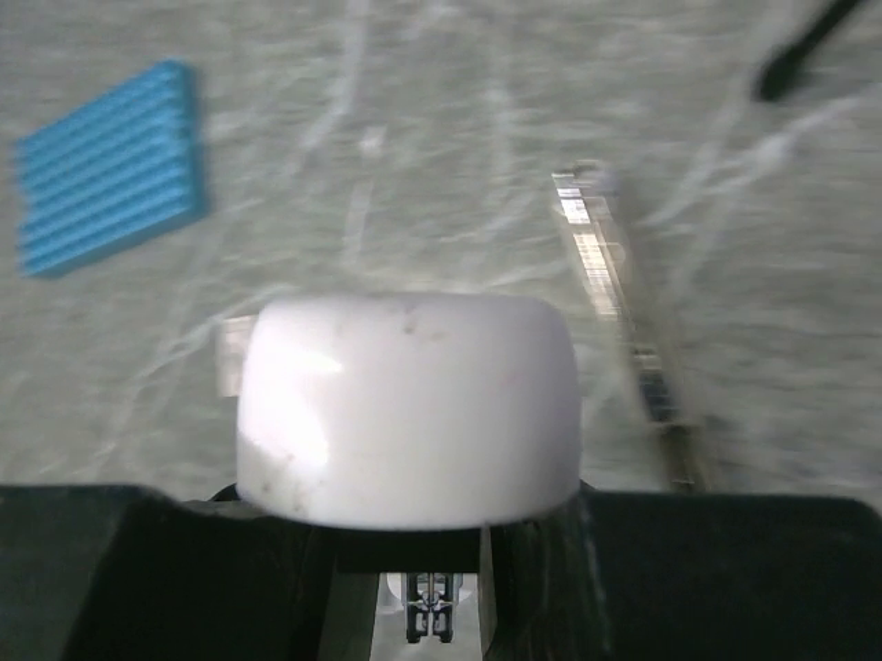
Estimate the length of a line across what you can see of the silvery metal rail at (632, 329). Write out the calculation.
Physical size ≈ 2.9 cm
Endpoints: (610, 338), (663, 318)
Size in the image = √((663 − 610)² + (338 − 318)²) = 57 px
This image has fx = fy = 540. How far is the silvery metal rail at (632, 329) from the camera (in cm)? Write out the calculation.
Distance from the camera = focal length × physical size / size in the image = 540 × 2.9 / 57 = 27.5 cm
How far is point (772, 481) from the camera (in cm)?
25.7
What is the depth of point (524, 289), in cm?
31.2
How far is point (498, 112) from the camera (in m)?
0.328
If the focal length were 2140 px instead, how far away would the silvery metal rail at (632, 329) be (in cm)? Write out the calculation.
Distance from the camera = focal length × physical size / size in the image = 2140 × 2.9 / 57 = 108.9 cm
